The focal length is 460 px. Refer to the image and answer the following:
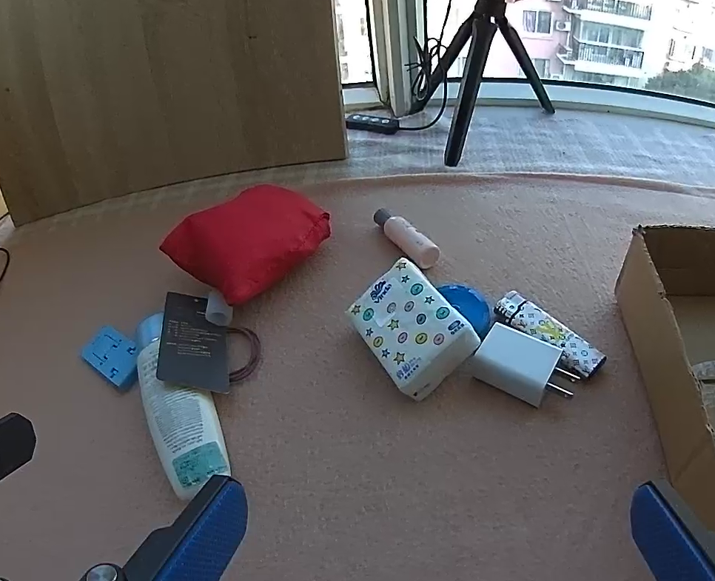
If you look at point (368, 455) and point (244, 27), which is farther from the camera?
point (244, 27)

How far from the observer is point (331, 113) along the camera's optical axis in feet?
1.484

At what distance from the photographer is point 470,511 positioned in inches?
8.43

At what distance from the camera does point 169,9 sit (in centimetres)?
39.4

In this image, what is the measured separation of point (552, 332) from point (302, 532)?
195 millimetres

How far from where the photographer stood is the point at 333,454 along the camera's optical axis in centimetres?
25.2

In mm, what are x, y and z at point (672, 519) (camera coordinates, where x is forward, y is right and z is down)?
(67, 62, 45)

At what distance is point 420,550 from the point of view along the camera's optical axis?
0.204 metres

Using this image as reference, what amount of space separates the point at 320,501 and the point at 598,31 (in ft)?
2.032

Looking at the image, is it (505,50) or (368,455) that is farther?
(505,50)

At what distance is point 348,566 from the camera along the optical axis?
20.5cm

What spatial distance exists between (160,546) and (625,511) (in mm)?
230

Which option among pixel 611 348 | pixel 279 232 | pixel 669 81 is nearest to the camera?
pixel 611 348

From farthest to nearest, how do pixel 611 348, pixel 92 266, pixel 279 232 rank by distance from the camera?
pixel 92 266, pixel 279 232, pixel 611 348

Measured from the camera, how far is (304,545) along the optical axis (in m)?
0.216

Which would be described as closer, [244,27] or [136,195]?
[244,27]

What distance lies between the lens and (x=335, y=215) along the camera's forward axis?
408 millimetres

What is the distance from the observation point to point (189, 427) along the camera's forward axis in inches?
9.96

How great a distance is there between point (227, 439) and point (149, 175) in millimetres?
382

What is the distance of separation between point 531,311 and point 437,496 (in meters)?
0.137

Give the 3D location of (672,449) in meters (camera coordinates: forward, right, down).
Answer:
(0.195, 0.170, 0.084)

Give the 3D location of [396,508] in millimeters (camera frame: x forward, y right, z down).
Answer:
(223, 18, 115)

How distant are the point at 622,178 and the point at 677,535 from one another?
1.371 ft
